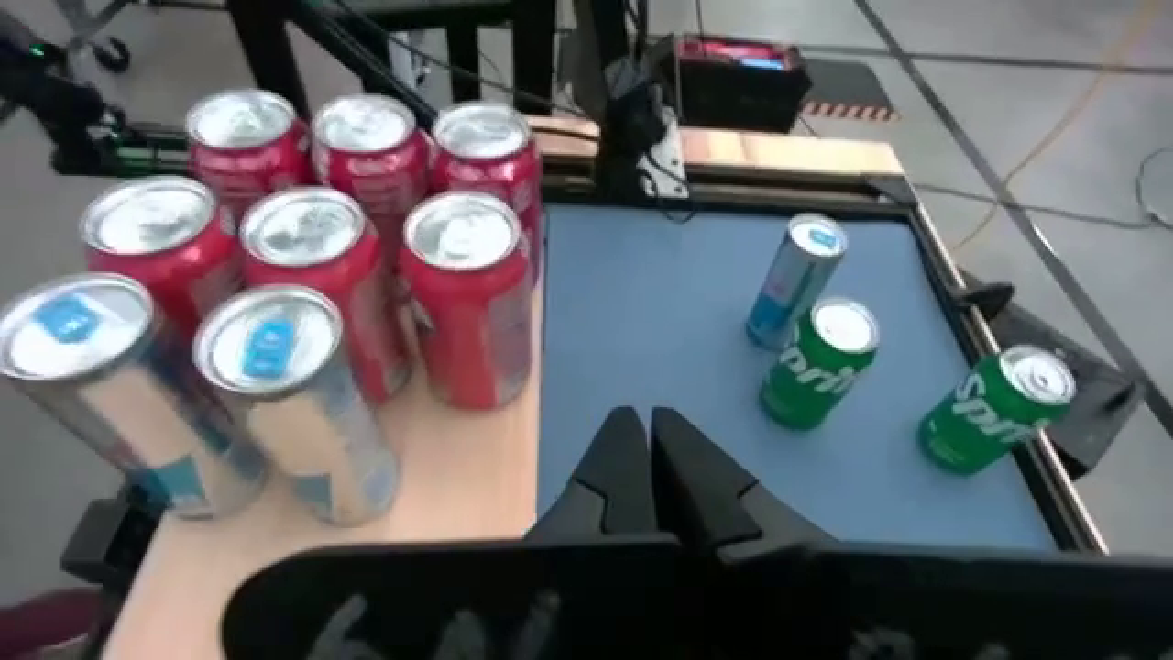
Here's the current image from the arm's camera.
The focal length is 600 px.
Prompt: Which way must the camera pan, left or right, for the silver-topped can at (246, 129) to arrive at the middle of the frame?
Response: left

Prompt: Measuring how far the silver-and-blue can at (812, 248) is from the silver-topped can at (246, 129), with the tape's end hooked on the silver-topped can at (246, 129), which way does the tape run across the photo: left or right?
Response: right

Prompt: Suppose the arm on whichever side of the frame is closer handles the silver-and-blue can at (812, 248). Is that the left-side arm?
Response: no

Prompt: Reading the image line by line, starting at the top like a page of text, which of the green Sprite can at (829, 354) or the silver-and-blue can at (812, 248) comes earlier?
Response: the silver-and-blue can

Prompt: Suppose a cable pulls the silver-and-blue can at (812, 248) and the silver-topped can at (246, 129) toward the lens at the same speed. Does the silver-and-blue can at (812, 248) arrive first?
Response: no

